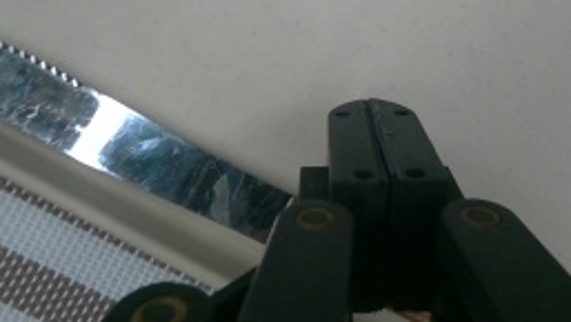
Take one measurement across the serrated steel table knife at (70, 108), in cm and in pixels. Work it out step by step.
True span ≈ 1.5 cm
Endpoints: (51, 145), (83, 84)
Span in pixels = √((83 - 51)² + (145 - 84)²) = 69 px
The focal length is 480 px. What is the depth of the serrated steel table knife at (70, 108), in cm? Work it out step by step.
Distance from the camera = focal length · true span / span in pixels = 480 · 1.5 / 69 = 10.4 cm
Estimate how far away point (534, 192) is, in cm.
12.3
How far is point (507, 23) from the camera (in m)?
0.12
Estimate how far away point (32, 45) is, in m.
0.11
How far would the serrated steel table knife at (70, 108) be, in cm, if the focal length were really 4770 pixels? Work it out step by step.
Distance from the camera = focal length · true span / span in pixels = 4770 · 1.5 / 69 = 103.7 cm
